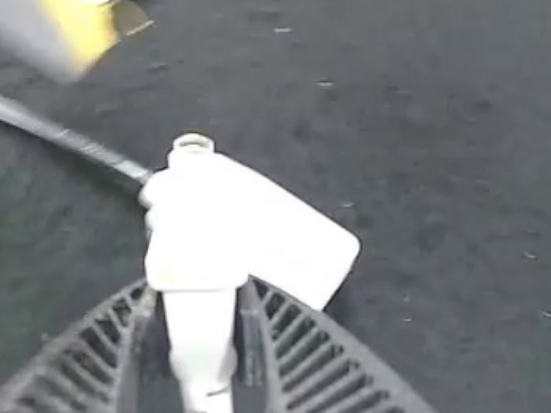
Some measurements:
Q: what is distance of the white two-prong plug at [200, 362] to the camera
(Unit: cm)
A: 11.8
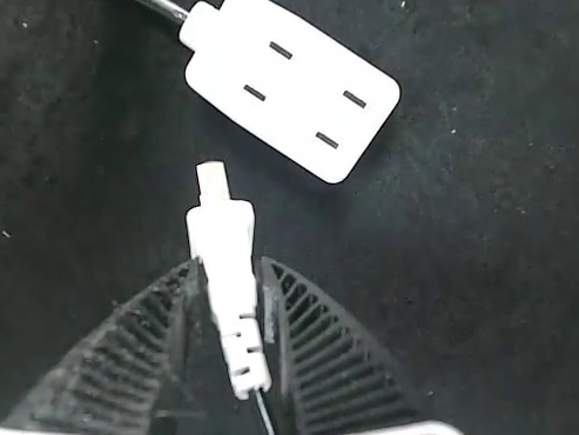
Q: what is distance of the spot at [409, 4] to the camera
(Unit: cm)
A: 14.5
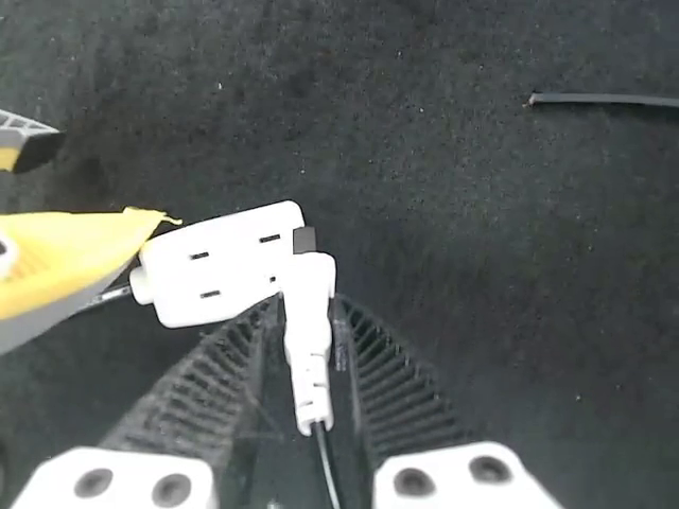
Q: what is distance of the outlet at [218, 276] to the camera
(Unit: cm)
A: 14.6
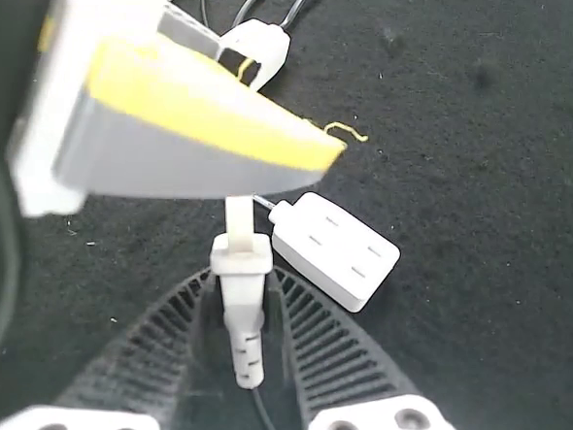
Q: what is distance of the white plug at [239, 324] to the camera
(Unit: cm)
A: 11.9
